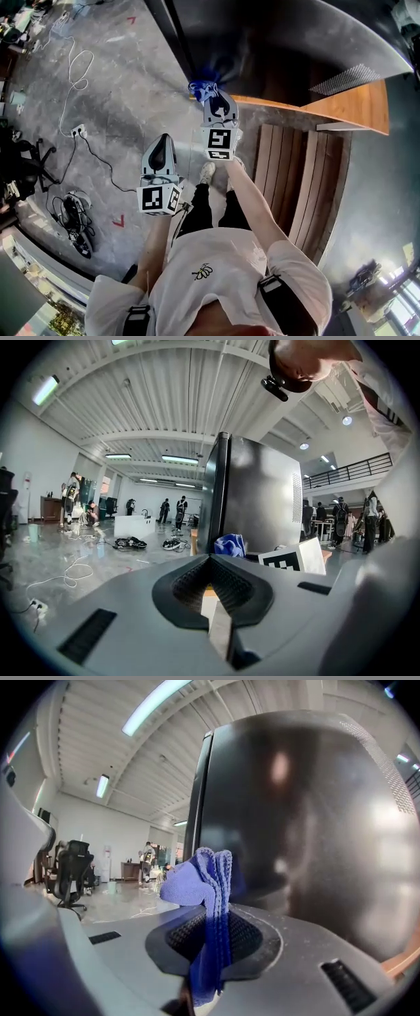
Say the depth of point (x=251, y=814). Round it.
Answer: 0.1 meters
How far away from the viewer does point (x=177, y=806) sit?
A. 7.0 meters
B. 1.6 meters
C. 3.3 meters
Answer: C
How much larger is the depth of point (x=140, y=822) than that of the cloth @ (x=203, y=901)?
A. 1.7 meters
B. 2.6 meters
C. 6.1 meters
D. 4.0 meters
Answer: D
Which would the camera see as farther away: point (x=177, y=831) or point (x=308, y=810)?
A. point (x=177, y=831)
B. point (x=308, y=810)
Answer: A
Need depth of point (x=121, y=846) from the camera.
A. 9.2 meters
B. 5.7 meters
C. 3.5 meters
D. 15.0 meters
Answer: C
Say whether point (x=165, y=916) is located less than 0.04 meters from the camera that shot this.
A. No
B. Yes
Answer: A
